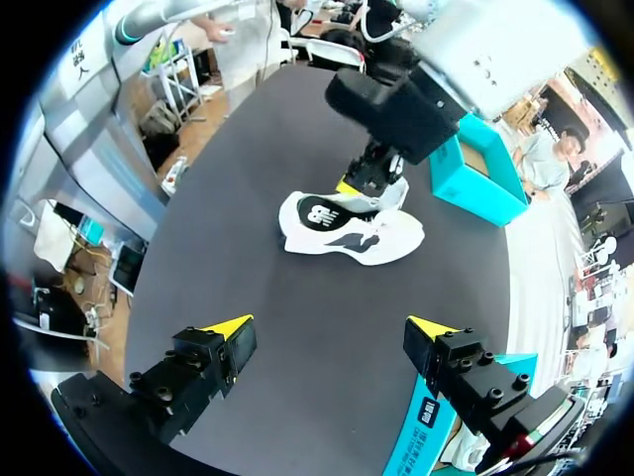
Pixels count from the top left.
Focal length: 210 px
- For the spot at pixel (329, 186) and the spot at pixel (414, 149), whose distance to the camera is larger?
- I think the spot at pixel (329, 186).
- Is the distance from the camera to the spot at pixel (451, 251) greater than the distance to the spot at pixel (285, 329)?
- Yep.
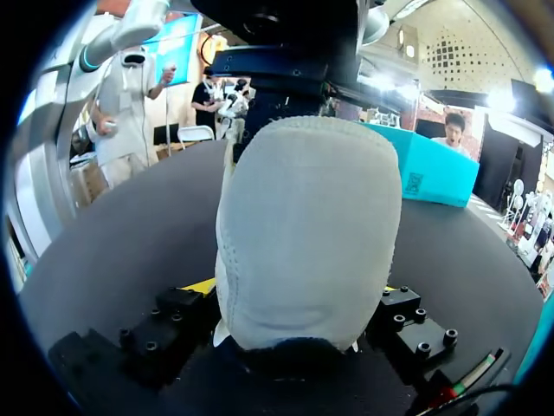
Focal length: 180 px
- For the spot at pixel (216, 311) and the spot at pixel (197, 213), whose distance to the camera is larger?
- I think the spot at pixel (197, 213).
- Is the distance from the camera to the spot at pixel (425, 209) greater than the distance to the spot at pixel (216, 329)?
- Yep.
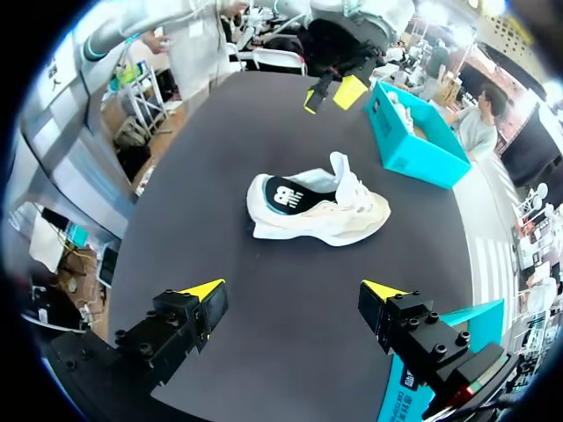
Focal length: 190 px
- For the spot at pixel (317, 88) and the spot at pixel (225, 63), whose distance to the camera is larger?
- I think the spot at pixel (225, 63).
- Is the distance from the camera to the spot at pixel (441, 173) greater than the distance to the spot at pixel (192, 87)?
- Nope.
